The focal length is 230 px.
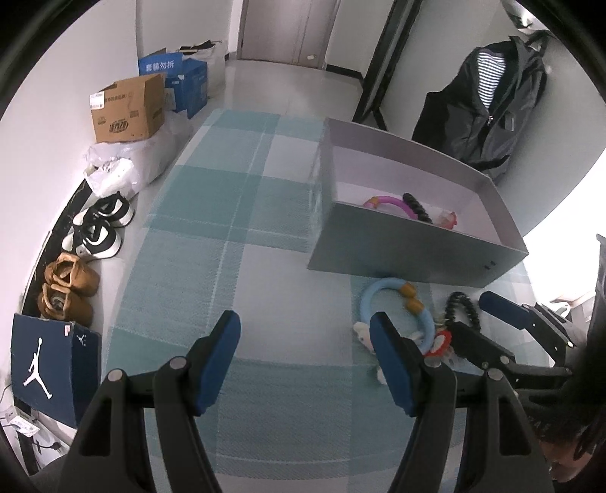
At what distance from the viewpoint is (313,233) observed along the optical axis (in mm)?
150

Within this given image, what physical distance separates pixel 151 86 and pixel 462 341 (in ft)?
3.016

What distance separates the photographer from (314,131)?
243 mm

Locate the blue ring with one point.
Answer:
(394, 307)

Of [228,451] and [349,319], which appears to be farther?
[349,319]

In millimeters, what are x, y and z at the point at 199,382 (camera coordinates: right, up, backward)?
(-34, -40, -63)

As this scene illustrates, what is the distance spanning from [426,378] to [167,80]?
1200 millimetres

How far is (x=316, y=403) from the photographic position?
110mm

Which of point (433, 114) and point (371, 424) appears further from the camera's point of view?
point (433, 114)

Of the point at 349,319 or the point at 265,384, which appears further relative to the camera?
the point at 349,319

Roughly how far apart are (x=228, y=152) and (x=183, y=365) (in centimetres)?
19.0

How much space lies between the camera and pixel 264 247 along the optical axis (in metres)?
0.152

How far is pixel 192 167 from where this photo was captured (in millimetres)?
176

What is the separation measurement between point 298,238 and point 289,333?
6.6 cm

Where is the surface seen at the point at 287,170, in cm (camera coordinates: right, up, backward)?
(-1.5, 7.9, -19.7)

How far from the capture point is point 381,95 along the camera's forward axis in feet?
3.646

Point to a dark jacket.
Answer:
(489,106)

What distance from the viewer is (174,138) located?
2.263 feet

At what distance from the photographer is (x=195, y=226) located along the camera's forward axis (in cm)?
14.9
